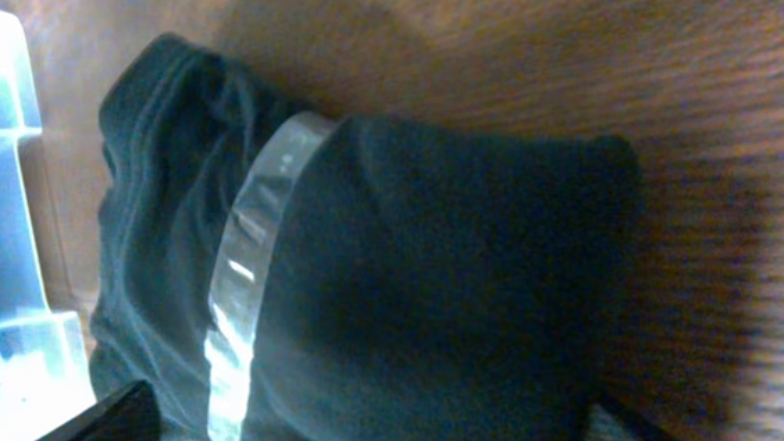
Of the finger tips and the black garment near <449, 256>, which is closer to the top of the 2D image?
the black garment near <449, 256>
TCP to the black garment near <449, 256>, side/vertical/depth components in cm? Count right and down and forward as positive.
+2.0, -3.6, -0.2
